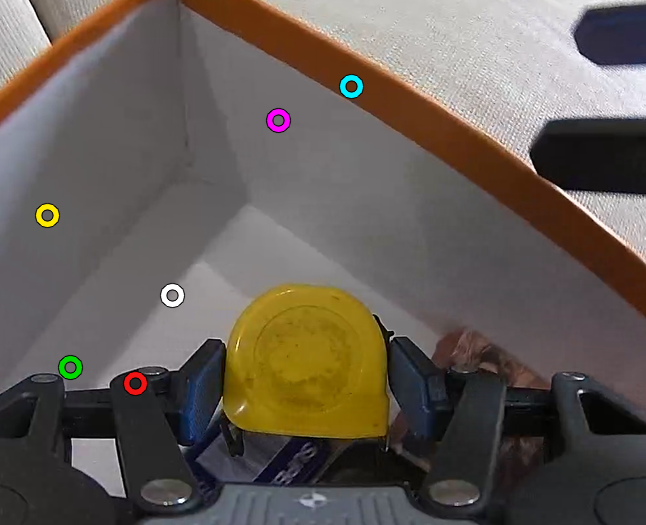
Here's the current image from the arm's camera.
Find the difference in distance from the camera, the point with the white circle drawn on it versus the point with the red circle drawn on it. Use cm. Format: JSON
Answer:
{"estimate_cm": 13.5}
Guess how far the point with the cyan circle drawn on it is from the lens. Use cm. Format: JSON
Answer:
{"estimate_cm": 16.4}
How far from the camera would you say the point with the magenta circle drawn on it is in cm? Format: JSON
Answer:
{"estimate_cm": 19.9}
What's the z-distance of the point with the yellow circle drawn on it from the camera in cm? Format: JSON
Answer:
{"estimate_cm": 18.6}
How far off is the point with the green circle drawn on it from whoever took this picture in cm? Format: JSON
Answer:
{"estimate_cm": 21.3}
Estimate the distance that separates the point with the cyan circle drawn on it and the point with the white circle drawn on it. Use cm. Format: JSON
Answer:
{"estimate_cm": 13.1}
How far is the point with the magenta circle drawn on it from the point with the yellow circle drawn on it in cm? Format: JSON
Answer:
{"estimate_cm": 10.6}
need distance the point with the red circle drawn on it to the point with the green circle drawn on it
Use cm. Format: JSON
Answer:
{"estimate_cm": 14.4}
